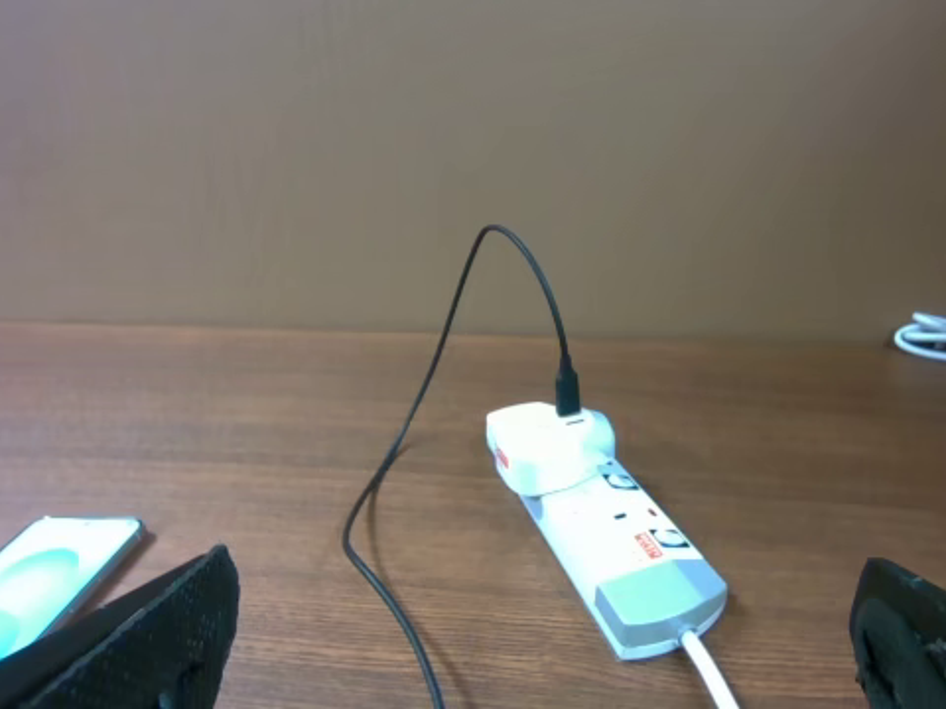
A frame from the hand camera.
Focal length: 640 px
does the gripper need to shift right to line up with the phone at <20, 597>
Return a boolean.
False
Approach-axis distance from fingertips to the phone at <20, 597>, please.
17.2cm from the fingertips.
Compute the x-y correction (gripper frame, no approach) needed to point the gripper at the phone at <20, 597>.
Move the gripper 27.3cm left and 18.1cm down.
